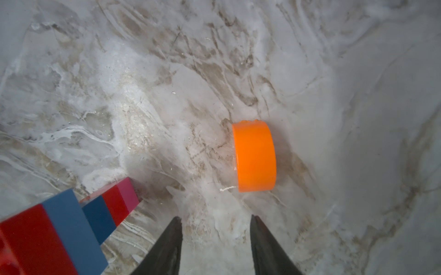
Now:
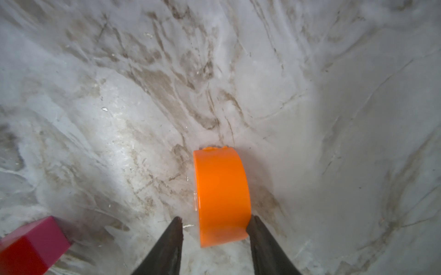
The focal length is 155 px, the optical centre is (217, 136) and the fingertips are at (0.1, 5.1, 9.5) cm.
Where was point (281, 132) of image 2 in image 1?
[306, 106]
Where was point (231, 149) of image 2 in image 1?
[261, 122]
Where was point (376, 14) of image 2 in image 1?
[378, 12]
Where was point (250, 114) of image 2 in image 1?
[281, 93]
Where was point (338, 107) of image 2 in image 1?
[353, 85]
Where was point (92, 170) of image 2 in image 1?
[161, 139]
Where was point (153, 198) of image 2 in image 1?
[205, 163]
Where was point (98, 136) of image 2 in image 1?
[167, 113]
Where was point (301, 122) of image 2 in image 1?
[323, 98]
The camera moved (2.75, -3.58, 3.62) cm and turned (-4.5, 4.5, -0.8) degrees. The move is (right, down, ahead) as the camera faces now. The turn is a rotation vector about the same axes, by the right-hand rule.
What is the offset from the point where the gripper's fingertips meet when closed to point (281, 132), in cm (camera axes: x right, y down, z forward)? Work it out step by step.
In image 1: (306, 106)
Lens distortion: small
Corrected for the turn = (306, 106) rotated by (4.5, -4.5, 0.8) degrees = (292, 96)
Disparity in y = 96 - 132 = -36 px
Pixels from centre = 96 - 136 = -40 px
Depth = (focal length * move down - pixels from centre * move ahead) / disparity = (155 * (-3.58) - (-40) * 3.62) / (-36) = (-554.9 - (-144.8)) / (-36) = -410.1 / (-36) = 11.4 cm
Right of the camera = (x - centre x) * depth / focal length = (281 - 217) * 11.4 / 155 = 4.7 cm
Down from the camera = (y - centre y) * depth / focal length = (132 - 136) * 11.4 / 155 = -0.3 cm
From the fingertips = (right, down, depth) - fingertips = (4.7, -0.3, 11.4) - (0.1, 5.1, 9.5) = (4.6, -5.4, 1.9) cm
Would the fingertips close on that exact spot? no
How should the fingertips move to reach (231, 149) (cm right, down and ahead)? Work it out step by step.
In image 1: (261, 122)
Lens distortion: small
Corrected for the turn = (261, 122) rotated by (4.5, -4.5, 0.8) degrees = (249, 111)
Disparity in y = 111 - 149 = -38 px
Pixels from centre = 111 - 136 = -25 px
Depth = (focal length * move down - pixels from centre * move ahead) / disparity = (155 * (-3.58) - (-25) * 3.62) / (-38) = (-554.9 - (-90.5)) / (-38) = -464.4 / (-38) = 12.2 cm
Right of the camera = (x - centre x) * depth / focal length = (231 - 217) * 12.2 / 155 = 1.1 cm
Down from the camera = (y - centre y) * depth / focal length = (149 - 136) * 12.2 / 155 = 1.0 cm
From the fingertips = (right, down, depth) - fingertips = (1.1, 1.0, 12.2) - (0.1, 5.1, 9.5) = (1.0, -4.1, 2.7) cm
Would the fingertips close on that exact spot? no
